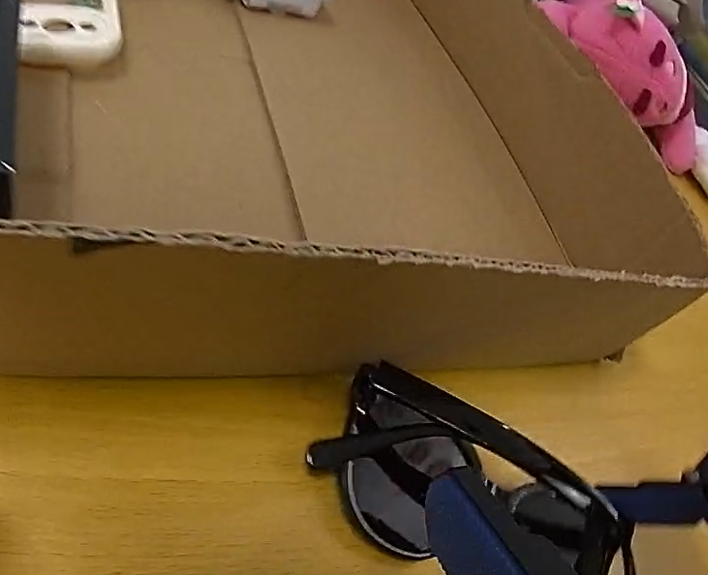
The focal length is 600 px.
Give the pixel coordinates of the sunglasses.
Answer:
(421, 481)

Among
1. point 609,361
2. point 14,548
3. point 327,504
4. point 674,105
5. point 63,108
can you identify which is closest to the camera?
point 14,548

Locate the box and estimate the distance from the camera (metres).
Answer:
(91, 295), 0.110 metres

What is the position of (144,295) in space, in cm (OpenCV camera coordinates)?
(-4.2, 0.2, 11.5)

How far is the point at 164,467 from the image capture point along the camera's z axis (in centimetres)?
15.8

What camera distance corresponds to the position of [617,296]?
19.3 centimetres

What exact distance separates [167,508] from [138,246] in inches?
3.54

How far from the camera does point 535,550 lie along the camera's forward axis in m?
0.09

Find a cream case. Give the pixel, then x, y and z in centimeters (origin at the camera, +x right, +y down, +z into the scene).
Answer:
[73,12], at (-12.3, -13.2, 23.4)

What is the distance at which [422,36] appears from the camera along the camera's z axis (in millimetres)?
407

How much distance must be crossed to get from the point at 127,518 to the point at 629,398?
10.22 inches

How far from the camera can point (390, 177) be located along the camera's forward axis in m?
0.28

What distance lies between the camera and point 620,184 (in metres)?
0.29

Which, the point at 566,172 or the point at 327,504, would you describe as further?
the point at 566,172

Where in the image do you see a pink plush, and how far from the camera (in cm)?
(645, 64), 48.6 cm

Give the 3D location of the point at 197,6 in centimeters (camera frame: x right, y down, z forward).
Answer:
(-7.8, -15.6, 29.4)

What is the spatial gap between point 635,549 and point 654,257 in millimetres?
137

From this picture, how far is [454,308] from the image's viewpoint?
0.534ft

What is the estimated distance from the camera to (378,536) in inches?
6.85
